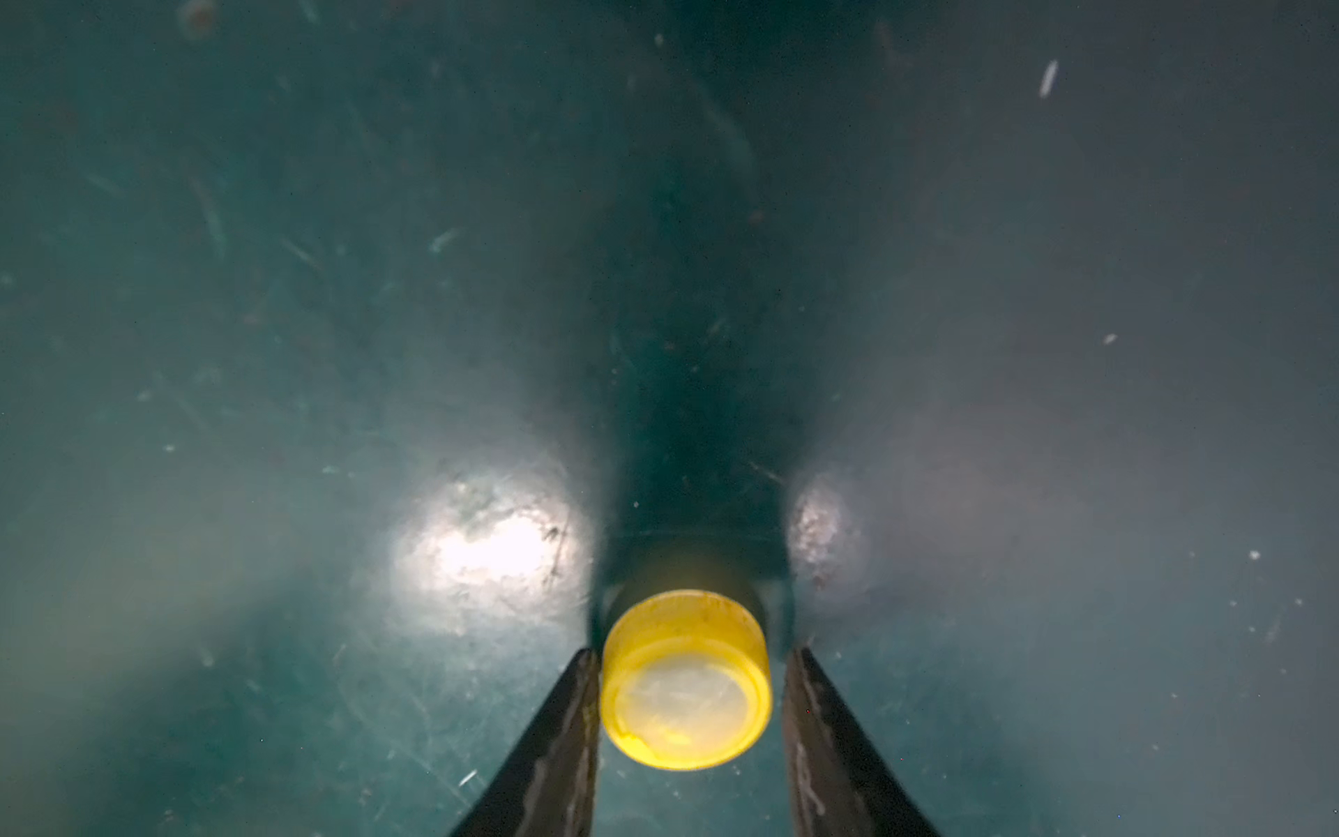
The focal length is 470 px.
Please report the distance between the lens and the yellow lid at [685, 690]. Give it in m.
0.083 m
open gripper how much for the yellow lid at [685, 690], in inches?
1.2 in
